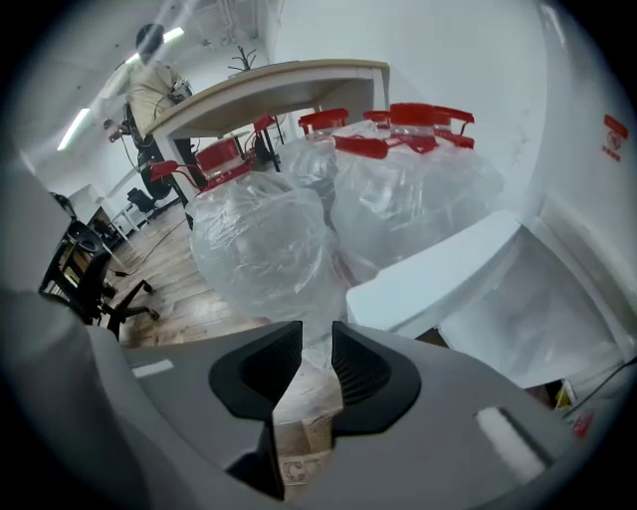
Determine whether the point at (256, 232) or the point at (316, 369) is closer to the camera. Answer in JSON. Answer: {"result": "point at (256, 232)"}
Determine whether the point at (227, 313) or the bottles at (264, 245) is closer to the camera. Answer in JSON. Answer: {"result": "bottles at (264, 245)"}
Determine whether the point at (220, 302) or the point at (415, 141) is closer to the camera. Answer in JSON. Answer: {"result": "point at (415, 141)"}
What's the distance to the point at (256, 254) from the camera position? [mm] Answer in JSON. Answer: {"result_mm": 172}
